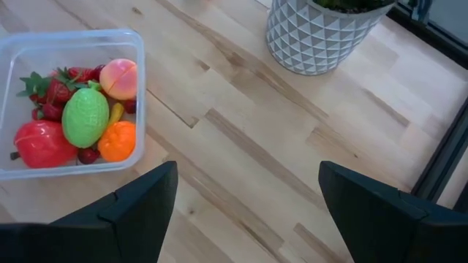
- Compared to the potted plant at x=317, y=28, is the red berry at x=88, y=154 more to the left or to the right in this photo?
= left
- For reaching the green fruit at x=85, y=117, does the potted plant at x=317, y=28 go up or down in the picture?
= down
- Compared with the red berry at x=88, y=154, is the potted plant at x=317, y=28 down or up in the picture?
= up
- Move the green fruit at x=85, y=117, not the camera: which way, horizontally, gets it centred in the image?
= right
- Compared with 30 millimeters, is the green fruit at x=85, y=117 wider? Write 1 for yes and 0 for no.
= 1
